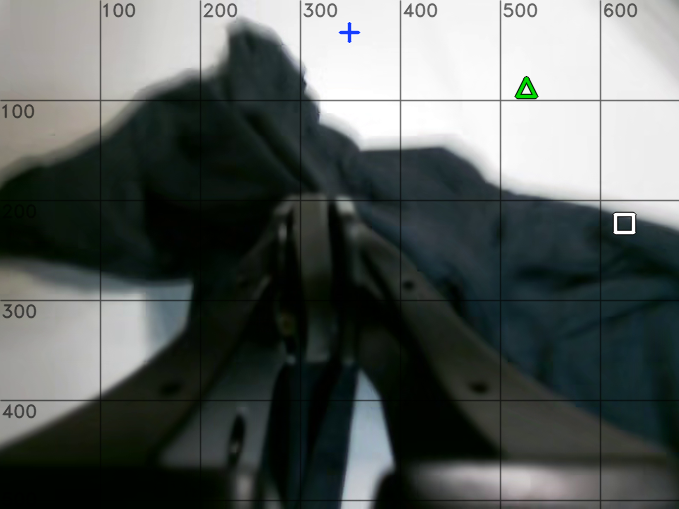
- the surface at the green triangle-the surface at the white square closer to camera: the surface at the white square
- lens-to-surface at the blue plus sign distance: 32.9 cm
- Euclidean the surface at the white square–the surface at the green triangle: 14.6 cm
